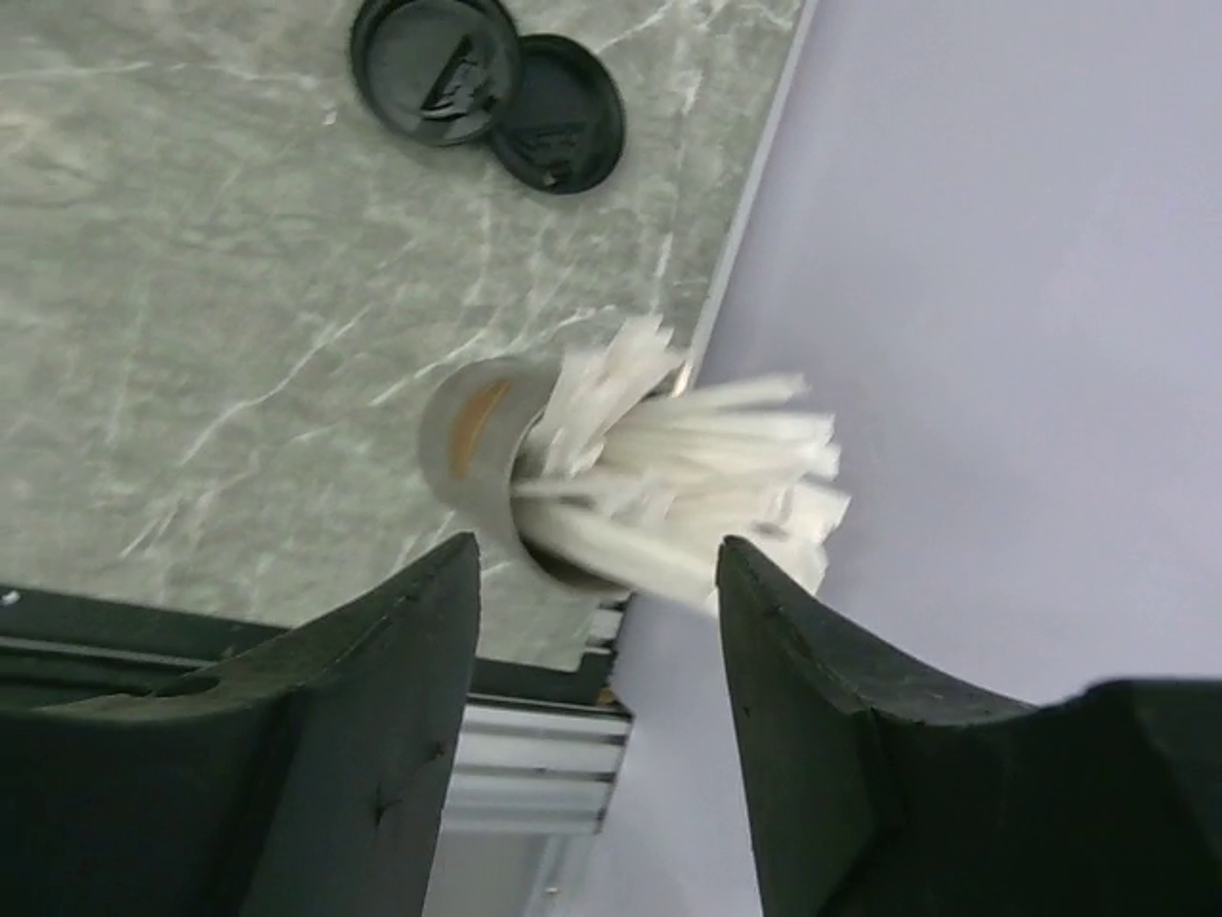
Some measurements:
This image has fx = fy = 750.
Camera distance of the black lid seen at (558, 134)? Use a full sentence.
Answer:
From the lens, the black lid seen at (558, 134) is about 0.453 meters away.
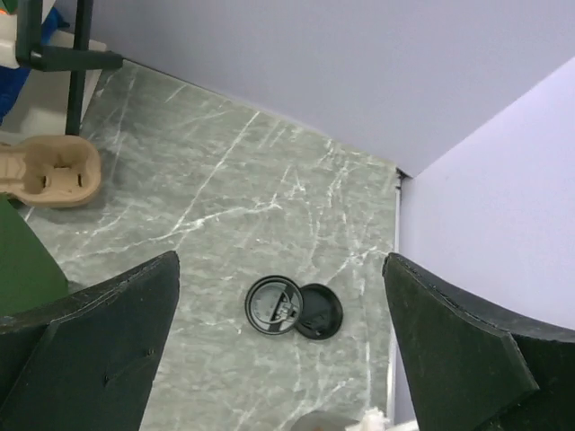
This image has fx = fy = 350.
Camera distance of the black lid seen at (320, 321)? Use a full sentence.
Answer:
From the lens, the black lid seen at (320, 321) is about 0.575 meters away.
